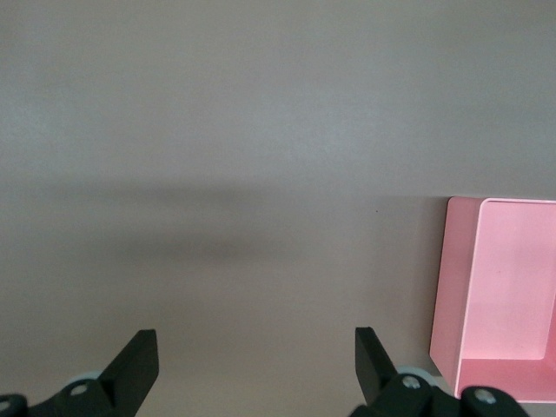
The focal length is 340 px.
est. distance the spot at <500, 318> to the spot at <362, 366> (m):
0.61
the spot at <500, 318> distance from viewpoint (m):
0.60
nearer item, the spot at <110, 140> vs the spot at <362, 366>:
spot at <362, 366>
